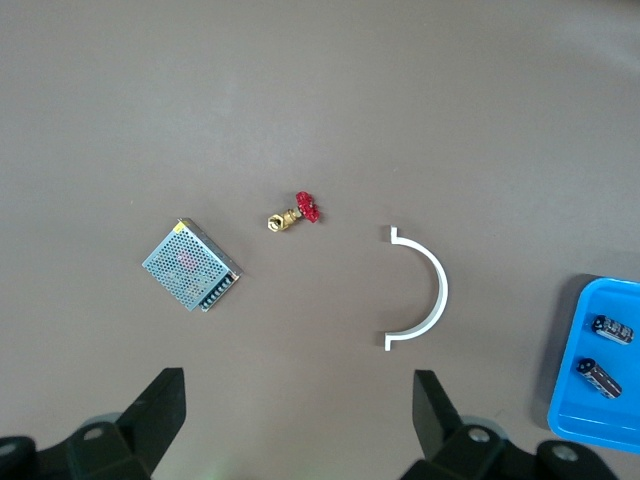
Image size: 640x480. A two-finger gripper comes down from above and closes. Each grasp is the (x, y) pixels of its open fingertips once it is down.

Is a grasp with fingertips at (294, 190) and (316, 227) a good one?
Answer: Yes

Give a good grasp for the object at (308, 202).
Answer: [[297, 213], [320, 201]]

